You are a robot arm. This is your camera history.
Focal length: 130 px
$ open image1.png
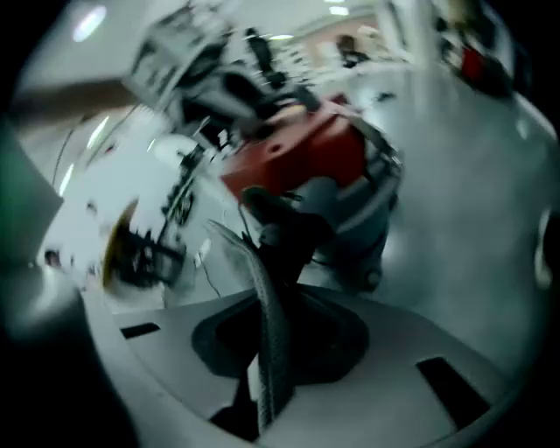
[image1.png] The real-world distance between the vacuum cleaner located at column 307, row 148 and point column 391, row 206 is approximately 49.3 centimetres.
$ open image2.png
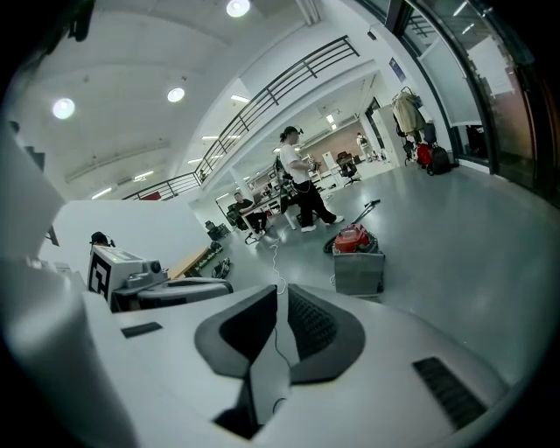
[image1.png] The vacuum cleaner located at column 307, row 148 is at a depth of 11.3 centimetres.
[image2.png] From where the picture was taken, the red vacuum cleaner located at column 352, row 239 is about 78.0 centimetres away.
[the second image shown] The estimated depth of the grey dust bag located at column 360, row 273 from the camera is 69.0 centimetres.
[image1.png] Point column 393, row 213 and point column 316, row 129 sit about 47.8 centimetres from each other.
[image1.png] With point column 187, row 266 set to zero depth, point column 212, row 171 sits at 127.7 centimetres.
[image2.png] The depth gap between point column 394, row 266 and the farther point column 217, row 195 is 654.8 centimetres.
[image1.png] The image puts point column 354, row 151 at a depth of 12.5 centimetres.
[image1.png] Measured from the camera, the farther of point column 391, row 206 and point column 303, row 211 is point column 391, row 206.
